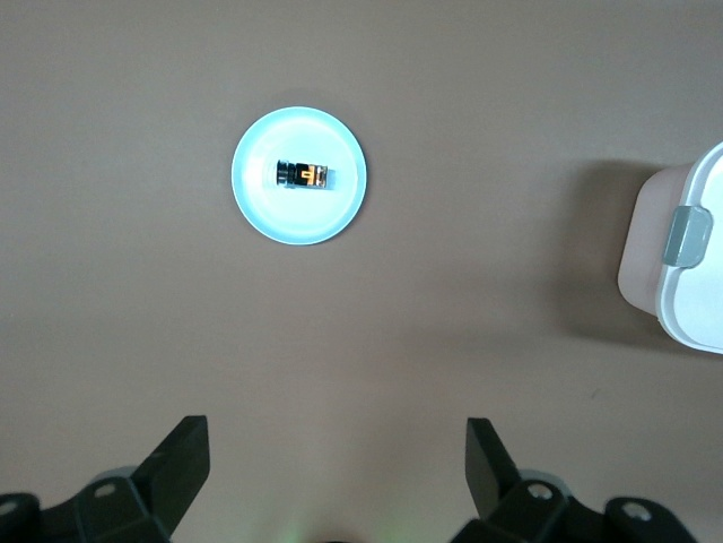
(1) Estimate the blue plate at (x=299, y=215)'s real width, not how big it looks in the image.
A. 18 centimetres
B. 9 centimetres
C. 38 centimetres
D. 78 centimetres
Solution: A.
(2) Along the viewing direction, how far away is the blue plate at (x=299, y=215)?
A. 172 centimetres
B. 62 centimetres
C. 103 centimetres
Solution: B.
